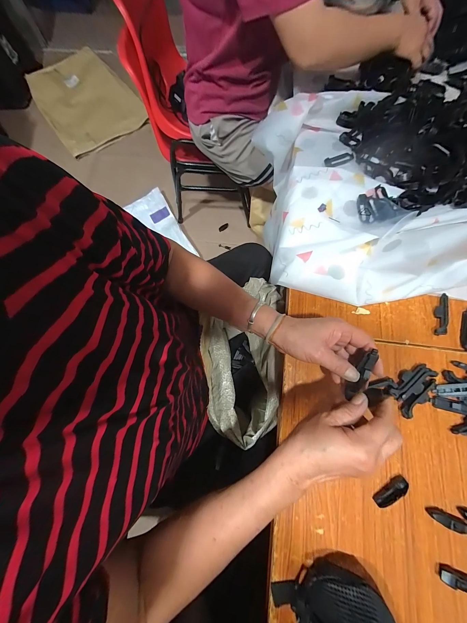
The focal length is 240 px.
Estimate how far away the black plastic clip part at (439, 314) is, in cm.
40.4
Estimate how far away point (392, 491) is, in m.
0.333
